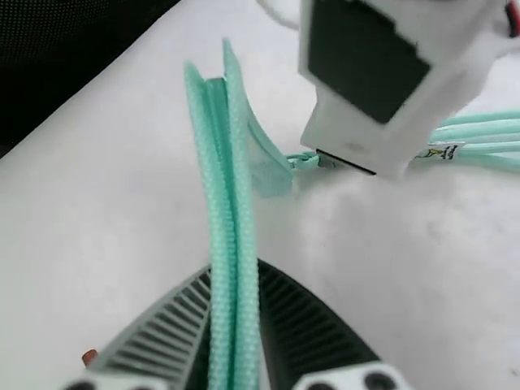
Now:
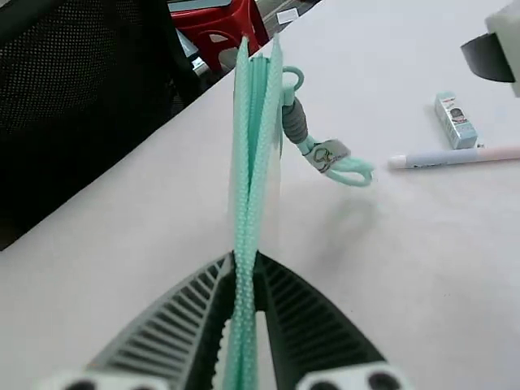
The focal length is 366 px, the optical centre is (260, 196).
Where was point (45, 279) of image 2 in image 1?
[22, 201]
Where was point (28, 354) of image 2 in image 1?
[4, 293]
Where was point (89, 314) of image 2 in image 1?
[76, 246]
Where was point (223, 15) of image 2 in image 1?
out of view
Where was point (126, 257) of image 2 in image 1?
[119, 175]
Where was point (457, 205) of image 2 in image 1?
out of view
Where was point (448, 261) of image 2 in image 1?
out of view
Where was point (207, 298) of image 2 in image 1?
on the gripper
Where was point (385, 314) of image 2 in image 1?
[498, 263]
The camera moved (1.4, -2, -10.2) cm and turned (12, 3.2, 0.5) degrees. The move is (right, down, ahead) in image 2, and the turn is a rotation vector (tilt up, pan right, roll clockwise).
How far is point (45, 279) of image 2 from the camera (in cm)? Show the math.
Match in image 1: (22, 201)
Lens distortion: small
Corrected for the turn = (22, 201) rotated by (-12, -3.2, -0.5) degrees = (-15, 283)
Disparity in x = -15 - 45 = -60 px
Pixels from centre = -15 - 260 = -275 px
Depth = (focal length * move right - pixels from centre * move ahead) / disparity = (366 * 1.4 - (-275) * (-10.2)) / (-60) = (512.4 - 2805) / (-60) = -2292.6 / (-60) = 38.2 cm
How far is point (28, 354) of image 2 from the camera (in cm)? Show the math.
Match in image 1: (4, 293)
Lens distortion: small
Corrected for the turn = (4, 293) rotated by (-12, -3.2, -0.5) degrees = (-51, 391)
Disparity in x = -51 - 28 = -79 px
Pixels from centre = -51 - 260 = -311 px
Depth = (focal length * move right - pixels from centre * move ahead) / disparity = (366 * 1.4 - (-311) * (-10.2)) / (-79) = (512.4 - 3172.2) / (-79) = -2659.8 / (-79) = 33.7 cm
